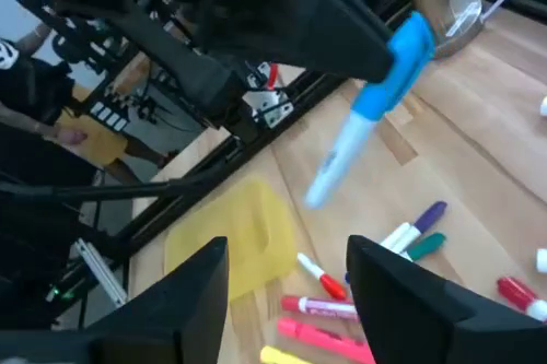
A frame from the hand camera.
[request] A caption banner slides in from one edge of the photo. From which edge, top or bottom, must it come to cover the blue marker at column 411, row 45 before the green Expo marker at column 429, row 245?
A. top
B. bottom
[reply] A
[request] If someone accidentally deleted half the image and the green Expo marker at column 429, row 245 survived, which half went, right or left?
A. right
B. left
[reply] B
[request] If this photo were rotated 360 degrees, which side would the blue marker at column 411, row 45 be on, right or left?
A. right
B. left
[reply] A
